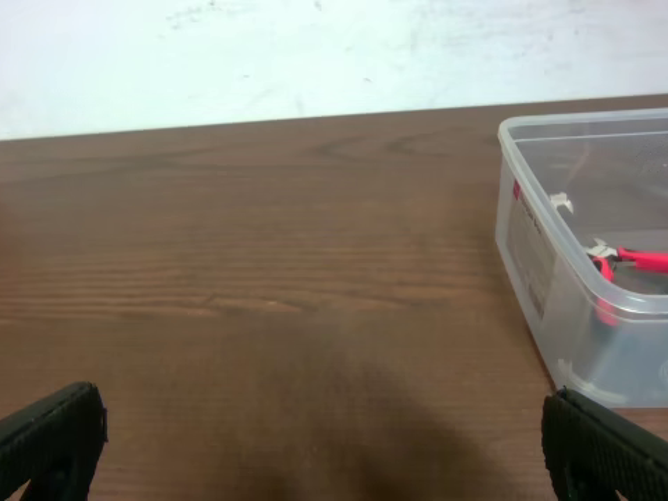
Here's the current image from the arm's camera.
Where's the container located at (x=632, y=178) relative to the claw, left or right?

right

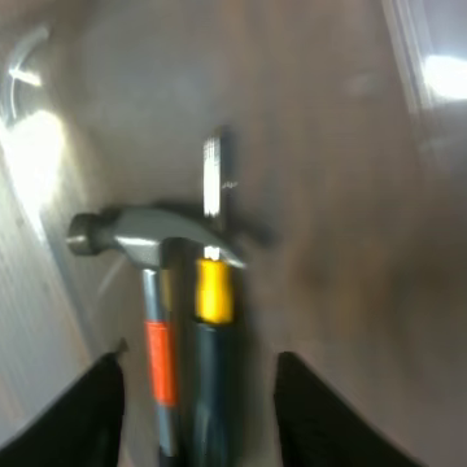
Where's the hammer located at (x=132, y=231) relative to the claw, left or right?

left

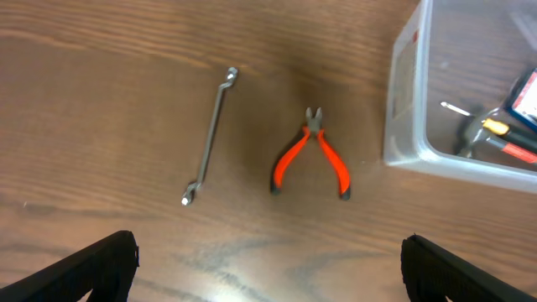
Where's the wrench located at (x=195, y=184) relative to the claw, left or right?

left

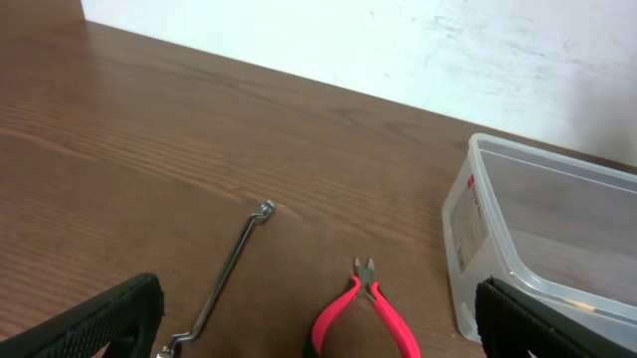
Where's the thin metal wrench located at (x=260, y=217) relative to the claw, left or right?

left

